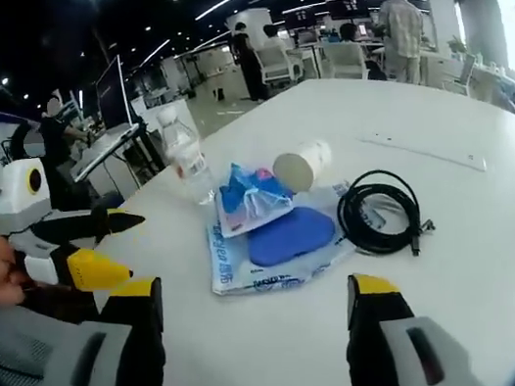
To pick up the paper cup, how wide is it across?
0.051 meters
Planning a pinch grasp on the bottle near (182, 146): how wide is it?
0.052 meters
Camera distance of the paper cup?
0.282 meters
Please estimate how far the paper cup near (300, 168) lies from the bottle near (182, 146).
0.177 meters
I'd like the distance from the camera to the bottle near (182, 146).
0.296 meters
